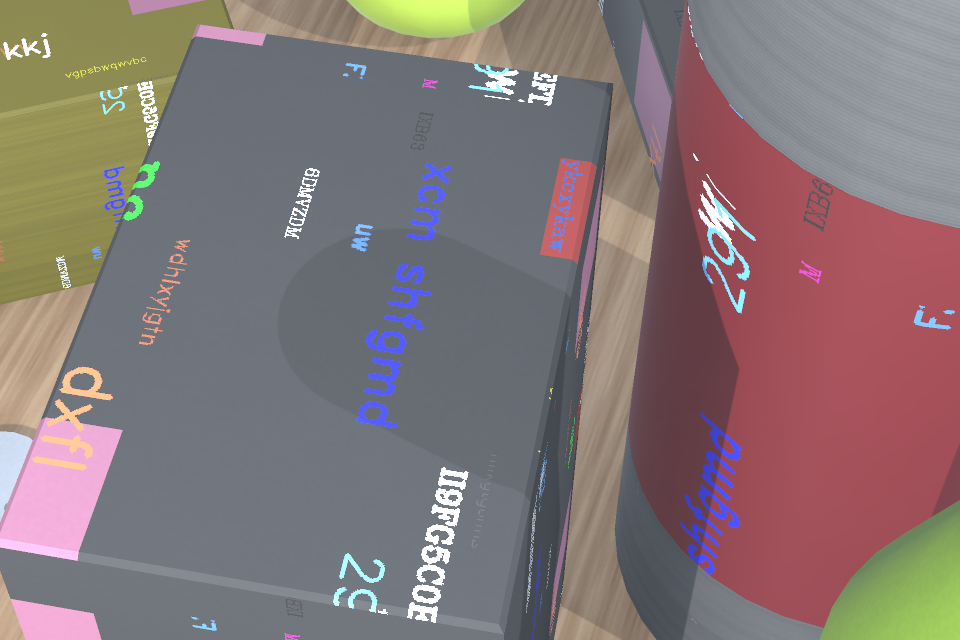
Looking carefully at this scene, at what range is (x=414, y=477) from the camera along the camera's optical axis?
23.7 centimetres

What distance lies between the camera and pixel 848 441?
306 millimetres

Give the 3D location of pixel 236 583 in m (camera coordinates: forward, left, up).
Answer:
(0.228, 0.029, -0.032)

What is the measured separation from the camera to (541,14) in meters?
0.508

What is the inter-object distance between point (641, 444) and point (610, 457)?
59 millimetres

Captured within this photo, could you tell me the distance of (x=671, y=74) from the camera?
0.446 m

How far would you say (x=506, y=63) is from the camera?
19.57 inches

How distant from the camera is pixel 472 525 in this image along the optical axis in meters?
0.233

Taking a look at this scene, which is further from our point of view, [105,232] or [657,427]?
[105,232]

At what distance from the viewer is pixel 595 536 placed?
410 millimetres

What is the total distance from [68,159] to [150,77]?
2.7cm

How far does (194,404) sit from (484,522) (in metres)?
0.041

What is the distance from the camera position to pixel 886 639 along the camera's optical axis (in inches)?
8.77

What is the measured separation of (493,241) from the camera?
0.260m

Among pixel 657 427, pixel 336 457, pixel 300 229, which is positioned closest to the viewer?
pixel 336 457

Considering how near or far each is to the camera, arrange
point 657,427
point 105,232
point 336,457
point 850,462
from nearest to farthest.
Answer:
point 336,457 → point 850,462 → point 657,427 → point 105,232

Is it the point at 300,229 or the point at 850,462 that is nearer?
the point at 300,229

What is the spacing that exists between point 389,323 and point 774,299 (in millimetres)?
70

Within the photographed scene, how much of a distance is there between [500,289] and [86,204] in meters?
0.197

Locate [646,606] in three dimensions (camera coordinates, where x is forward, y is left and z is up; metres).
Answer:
(0.392, -0.034, -0.059)

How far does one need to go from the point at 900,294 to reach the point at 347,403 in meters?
0.085

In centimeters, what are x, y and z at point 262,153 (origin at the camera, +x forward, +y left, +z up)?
(26.9, 3.1, 2.4)

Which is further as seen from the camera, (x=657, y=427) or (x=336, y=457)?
(x=657, y=427)
